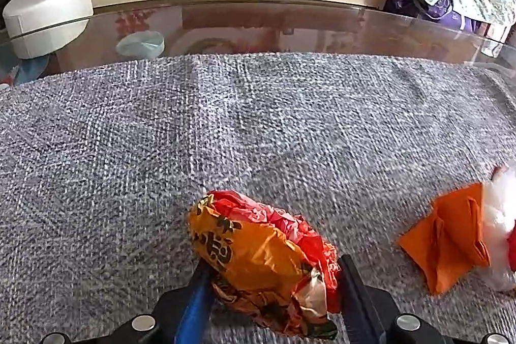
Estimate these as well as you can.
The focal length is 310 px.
the crumpled wrapper grip opening: 3.9 cm
the crumpled wrapper estimated length: 5.6 cm
depth of the crumpled wrapper: 9.8 cm
